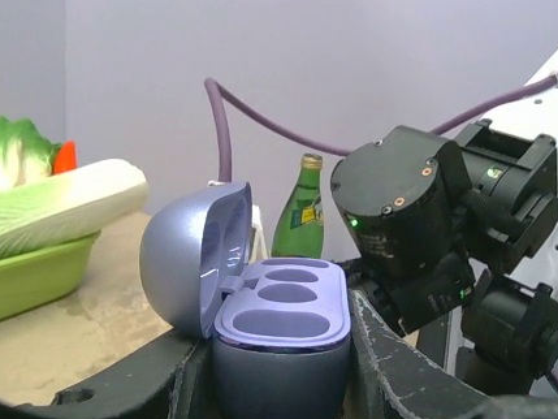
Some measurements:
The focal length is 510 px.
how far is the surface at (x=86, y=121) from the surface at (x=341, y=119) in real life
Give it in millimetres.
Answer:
477mm.
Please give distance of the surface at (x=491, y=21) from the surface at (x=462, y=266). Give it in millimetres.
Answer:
492mm.
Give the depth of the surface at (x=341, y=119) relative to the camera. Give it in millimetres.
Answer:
766mm.
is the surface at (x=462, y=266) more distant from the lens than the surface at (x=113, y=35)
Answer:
No.
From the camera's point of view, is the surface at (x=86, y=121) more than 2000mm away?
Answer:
No.
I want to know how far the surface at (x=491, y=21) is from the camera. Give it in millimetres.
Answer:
654mm.
